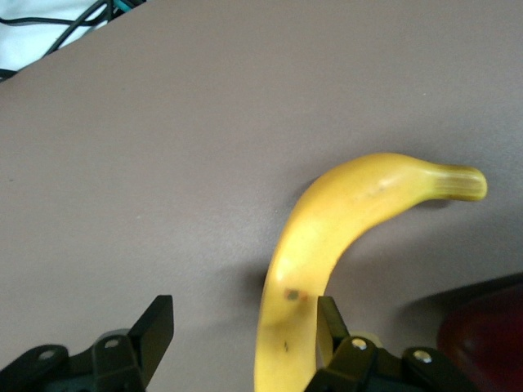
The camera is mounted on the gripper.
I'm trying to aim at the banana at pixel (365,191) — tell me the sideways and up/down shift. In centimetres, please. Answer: Right: 6.1 centimeters; up: 6.7 centimeters.
